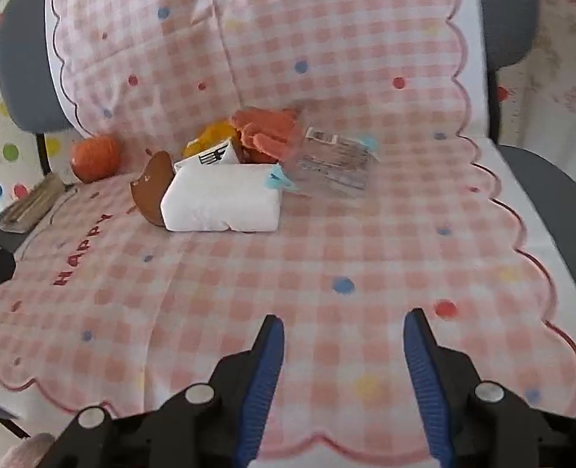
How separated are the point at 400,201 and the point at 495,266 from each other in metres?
0.111

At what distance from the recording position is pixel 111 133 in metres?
0.498

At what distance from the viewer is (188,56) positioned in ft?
1.322

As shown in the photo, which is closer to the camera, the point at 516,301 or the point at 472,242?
the point at 516,301

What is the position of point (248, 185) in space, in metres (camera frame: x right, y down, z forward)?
(-0.034, -0.041, 0.315)

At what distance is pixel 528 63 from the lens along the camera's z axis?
568 mm

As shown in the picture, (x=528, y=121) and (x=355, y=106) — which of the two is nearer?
(x=355, y=106)

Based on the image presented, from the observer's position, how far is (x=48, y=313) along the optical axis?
27.7 cm

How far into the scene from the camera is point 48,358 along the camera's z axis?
239 mm

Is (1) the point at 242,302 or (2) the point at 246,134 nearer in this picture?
(1) the point at 242,302

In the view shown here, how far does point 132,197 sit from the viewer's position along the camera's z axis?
402mm

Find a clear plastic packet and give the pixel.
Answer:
(333, 163)

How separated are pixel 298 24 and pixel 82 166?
35.1 cm

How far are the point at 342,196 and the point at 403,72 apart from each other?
0.588 feet

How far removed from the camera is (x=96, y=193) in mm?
451

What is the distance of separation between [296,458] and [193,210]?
210 mm

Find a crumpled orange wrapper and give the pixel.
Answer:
(263, 130)

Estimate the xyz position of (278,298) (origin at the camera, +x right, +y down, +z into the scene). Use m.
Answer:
(-0.007, 0.044, 0.255)

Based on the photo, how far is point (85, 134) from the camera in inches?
19.95
